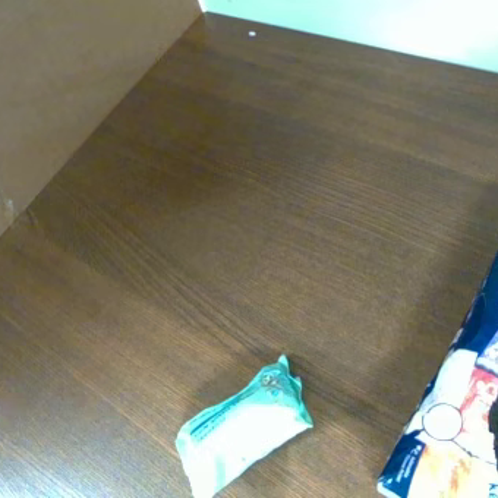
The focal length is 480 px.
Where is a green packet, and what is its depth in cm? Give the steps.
Pixel: (242, 426)
Endpoints: (185, 467), (300, 387)
Span in pixels = √((300 − 185)² + (467 − 387)²) = 140 px
Real span ≈ 11.2 cm
Distance from the camera = focal length × real span / span in pixels = 480 × 11.2 / 140 = 38.4 cm
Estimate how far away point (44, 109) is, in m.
0.58
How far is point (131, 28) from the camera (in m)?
0.64
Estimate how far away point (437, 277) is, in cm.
43.9
